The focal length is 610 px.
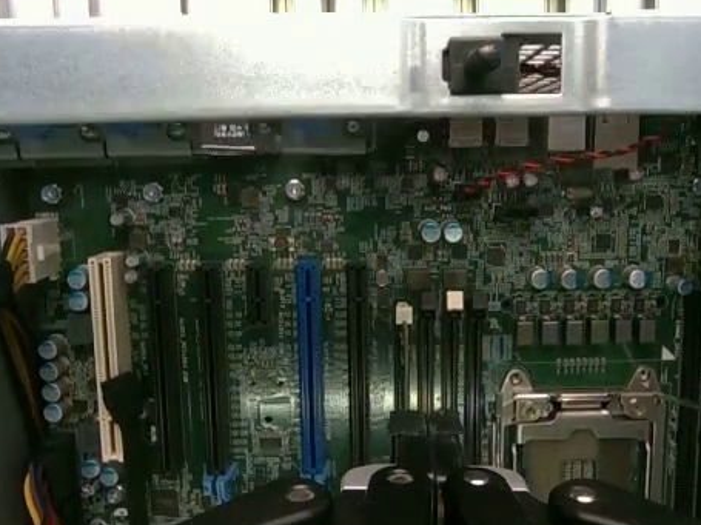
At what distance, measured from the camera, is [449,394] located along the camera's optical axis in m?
0.26

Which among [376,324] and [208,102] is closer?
[208,102]

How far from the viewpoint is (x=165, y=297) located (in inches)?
10.20

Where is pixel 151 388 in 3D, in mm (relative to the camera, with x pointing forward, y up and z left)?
(268, -54, 85)

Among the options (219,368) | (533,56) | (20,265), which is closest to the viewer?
(533,56)

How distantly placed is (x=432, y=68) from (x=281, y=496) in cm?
7.3

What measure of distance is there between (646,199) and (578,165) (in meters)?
0.03

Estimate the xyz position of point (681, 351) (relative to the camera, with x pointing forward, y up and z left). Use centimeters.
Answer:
(25.6, -3.9, -14.4)

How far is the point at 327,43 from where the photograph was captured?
9.7cm

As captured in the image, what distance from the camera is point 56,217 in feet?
0.84

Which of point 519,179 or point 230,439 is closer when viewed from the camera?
point 519,179

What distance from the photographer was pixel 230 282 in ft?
0.85

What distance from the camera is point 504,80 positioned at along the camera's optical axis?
0.10 m

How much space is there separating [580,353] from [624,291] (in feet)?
0.11

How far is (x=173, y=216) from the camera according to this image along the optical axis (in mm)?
255

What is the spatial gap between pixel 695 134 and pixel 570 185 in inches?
2.21

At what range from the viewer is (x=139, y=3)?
0.26m
